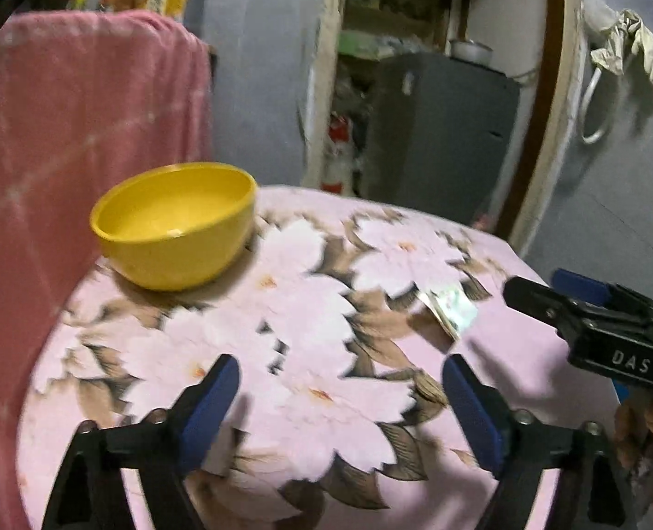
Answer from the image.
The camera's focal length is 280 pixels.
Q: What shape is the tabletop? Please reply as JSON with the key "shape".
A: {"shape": "round"}
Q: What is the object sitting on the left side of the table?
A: It is a shiny yellow bowl.
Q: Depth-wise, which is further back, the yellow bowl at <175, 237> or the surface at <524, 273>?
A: The surface at <524, 273>.
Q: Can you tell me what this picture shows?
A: Black gripper jaws reach over a round table with a pink floral cover, which holds a yellow bowl and a small crumpled wrapper, with a doorway to another room behind it.
